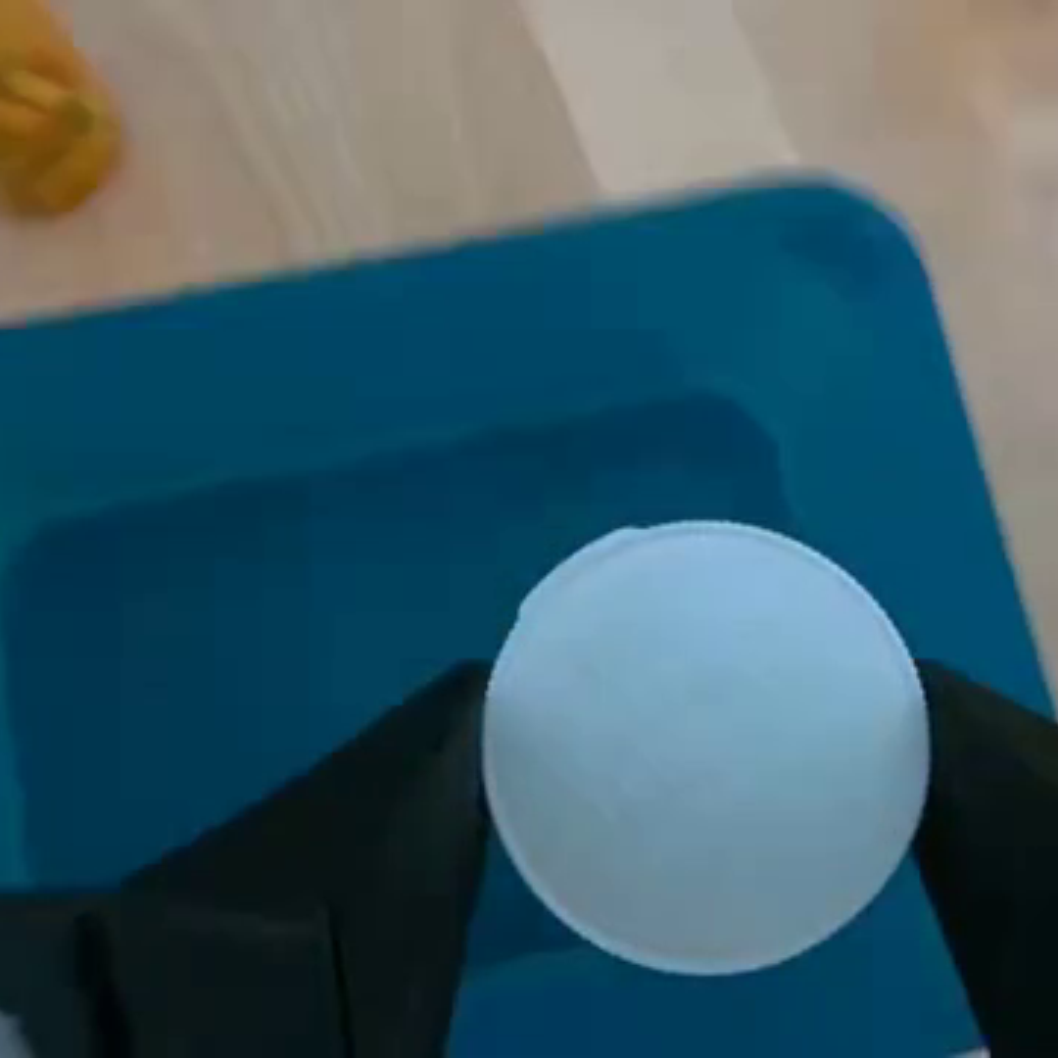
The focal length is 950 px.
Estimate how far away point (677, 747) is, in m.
0.094
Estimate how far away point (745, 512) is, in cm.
19.9
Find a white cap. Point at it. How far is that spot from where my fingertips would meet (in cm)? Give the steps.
Where the fingertips would meet: at (686, 696), depth: about 10.9 cm
White cap: at (703, 736), depth: about 9.4 cm
Forward = object depth - fingertip depth = 9.4 - 10.9 = -1.5 cm
Right of the fingertips: about 0.0 cm
Down from the fingertips: about 0.2 cm
Straight-line distance = sqrt(forward^2 + right^2 + down^2) = sqrt((-1.5)^2 + 0.0^2 + 0.2^2) = 1.5 cm
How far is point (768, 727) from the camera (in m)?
0.094
